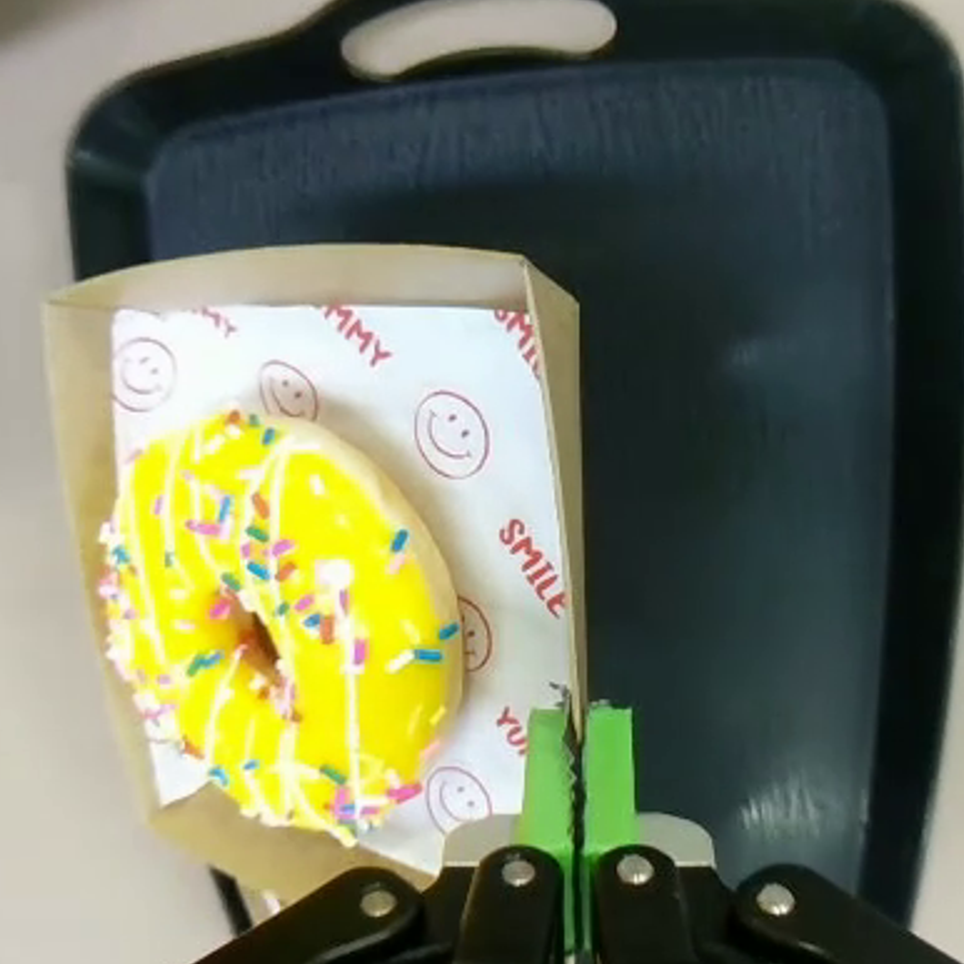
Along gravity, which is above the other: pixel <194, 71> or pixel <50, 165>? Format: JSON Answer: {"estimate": "pixel <194, 71>"}
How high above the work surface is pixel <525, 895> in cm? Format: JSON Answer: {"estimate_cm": 21}
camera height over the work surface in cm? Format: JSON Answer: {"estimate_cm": 29}
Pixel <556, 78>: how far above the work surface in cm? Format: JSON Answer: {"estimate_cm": 0}
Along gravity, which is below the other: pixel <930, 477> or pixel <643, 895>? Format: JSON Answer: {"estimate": "pixel <930, 477>"}
